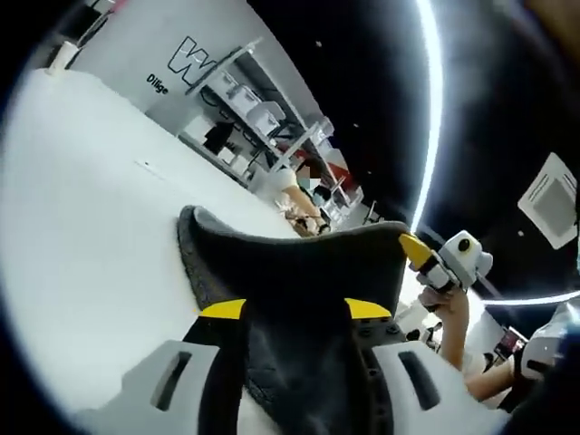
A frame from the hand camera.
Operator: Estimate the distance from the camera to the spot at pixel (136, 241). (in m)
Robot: 0.14 metres.
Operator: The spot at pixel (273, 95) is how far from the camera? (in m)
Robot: 2.16 metres.
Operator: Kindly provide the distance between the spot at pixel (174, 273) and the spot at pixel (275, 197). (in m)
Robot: 1.51 metres.
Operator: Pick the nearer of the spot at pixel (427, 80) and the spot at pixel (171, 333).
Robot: The spot at pixel (171, 333).
